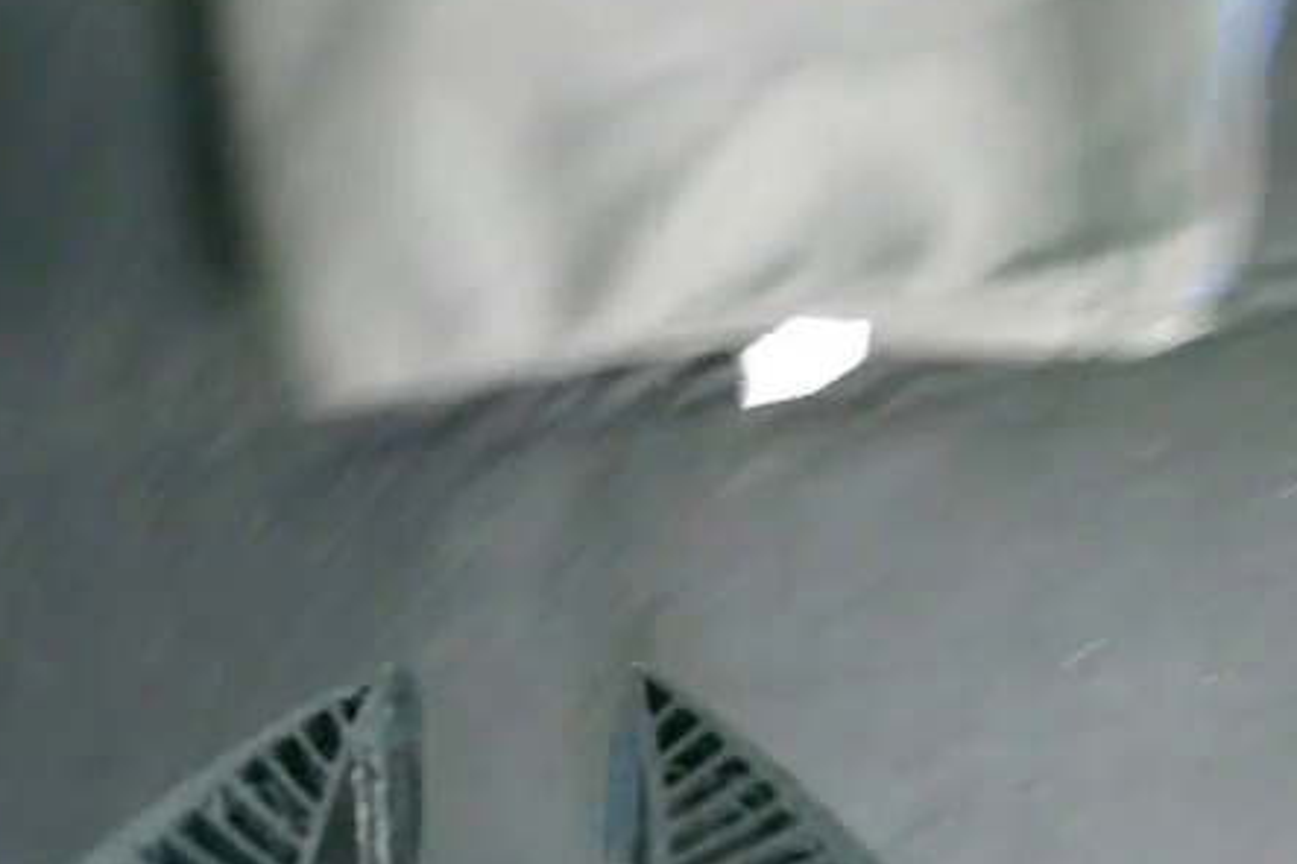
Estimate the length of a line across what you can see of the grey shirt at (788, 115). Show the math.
Physical size ≈ 20.2 cm
Opposite edges: (229, 115), (1266, 115)
Size in the image = 1266 − 229 = 1037 px
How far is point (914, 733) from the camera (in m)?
0.28
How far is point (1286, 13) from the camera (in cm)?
26.1
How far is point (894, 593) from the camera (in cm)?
27.3
